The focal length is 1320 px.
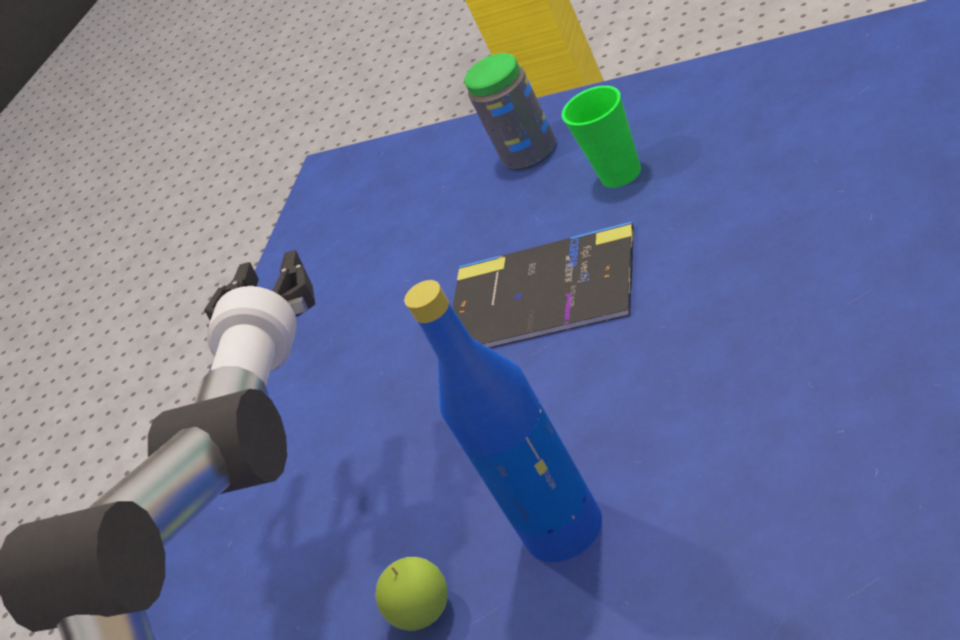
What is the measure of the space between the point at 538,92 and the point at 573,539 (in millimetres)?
1571

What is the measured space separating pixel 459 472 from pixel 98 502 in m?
0.431

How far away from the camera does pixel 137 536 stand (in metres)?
0.936

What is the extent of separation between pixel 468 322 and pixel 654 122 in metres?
0.362

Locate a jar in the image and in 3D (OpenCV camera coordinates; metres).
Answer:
(509,111), at (0.035, -0.251, 1.590)

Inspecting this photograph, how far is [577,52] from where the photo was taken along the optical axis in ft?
8.411

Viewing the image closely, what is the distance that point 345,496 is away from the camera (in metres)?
1.354

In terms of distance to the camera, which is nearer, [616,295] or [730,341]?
[730,341]

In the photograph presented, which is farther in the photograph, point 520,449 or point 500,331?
point 500,331

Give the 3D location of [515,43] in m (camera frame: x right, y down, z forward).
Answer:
(0.068, -0.528, 2.526)

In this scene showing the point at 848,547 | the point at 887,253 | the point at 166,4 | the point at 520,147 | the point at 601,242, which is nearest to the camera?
the point at 848,547

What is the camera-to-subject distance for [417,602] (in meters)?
1.149

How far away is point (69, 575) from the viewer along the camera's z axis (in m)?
0.897

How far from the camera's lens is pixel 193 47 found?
4.751 m

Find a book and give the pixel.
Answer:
(547, 287)

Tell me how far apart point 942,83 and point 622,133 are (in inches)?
13.74

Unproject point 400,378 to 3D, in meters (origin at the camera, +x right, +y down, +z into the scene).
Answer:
(-0.087, 0.064, 1.455)

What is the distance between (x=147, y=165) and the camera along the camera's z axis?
4205mm

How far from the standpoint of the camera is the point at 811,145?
1.451 meters
